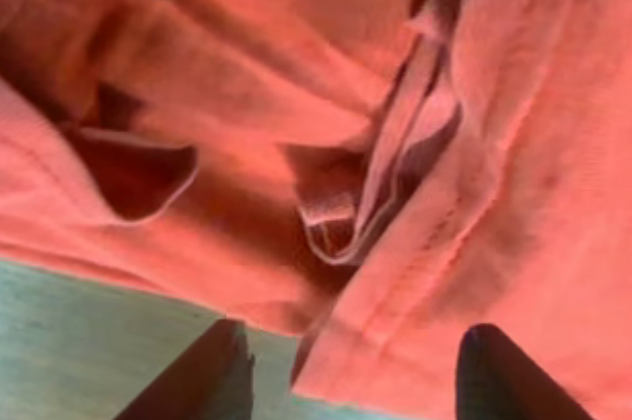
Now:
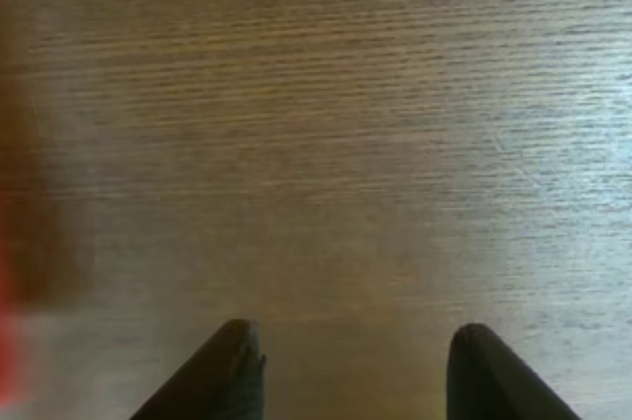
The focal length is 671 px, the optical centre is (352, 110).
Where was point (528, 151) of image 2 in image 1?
out of view
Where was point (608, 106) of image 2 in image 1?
out of view
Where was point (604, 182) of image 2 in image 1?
out of view
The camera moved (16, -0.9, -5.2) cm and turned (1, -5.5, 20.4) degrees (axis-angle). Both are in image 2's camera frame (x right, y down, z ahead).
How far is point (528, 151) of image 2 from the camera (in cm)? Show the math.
Same point in image 1: out of view, so can't triangulate
Depth ≈ 20.5 cm
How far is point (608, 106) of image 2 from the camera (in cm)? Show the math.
Same point in image 1: out of view, so can't triangulate
Depth ≈ 19.8 cm
